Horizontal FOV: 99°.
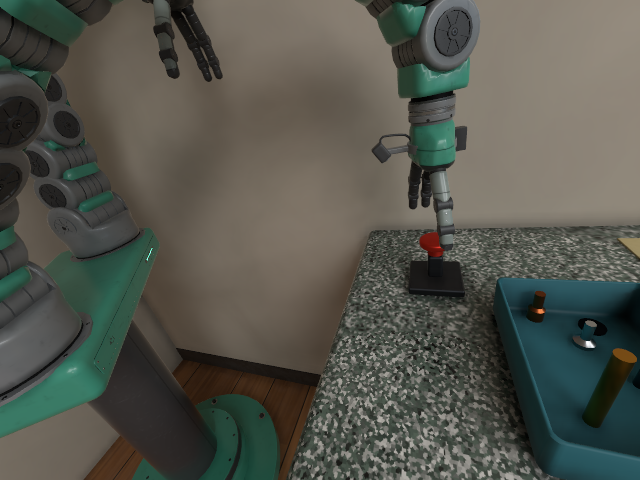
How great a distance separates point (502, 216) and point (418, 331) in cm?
36.8

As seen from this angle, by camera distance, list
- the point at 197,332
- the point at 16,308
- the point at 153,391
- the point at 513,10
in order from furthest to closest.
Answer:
the point at 197,332 → the point at 153,391 → the point at 513,10 → the point at 16,308

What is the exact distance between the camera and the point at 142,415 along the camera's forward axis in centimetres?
69.0

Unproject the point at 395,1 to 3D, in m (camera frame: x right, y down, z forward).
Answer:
(0.080, -0.253, 0.288)

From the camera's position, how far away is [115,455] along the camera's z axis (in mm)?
1111

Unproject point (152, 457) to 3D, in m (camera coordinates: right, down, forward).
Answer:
(-0.468, 0.607, 0.758)

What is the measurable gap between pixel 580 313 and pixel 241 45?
0.777m

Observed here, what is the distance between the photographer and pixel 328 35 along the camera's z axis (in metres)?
0.529

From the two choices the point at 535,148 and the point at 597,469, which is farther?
the point at 535,148

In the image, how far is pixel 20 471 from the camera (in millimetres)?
892

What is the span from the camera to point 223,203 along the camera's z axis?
832 millimetres

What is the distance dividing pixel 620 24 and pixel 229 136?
0.753 m

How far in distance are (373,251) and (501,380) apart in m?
0.347

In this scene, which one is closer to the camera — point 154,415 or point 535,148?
point 535,148

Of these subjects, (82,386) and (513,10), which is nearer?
(82,386)

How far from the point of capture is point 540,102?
482mm

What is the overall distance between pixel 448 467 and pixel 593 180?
1.884ft

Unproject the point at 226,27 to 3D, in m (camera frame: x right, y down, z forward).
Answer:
(-0.199, -0.453, 0.579)

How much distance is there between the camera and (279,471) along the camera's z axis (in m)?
0.955

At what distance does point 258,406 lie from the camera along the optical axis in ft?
3.696

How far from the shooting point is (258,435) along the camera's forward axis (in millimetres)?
1028

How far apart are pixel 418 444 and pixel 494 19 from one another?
62.9cm

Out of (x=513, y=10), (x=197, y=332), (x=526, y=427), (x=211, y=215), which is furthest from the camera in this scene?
(x=197, y=332)
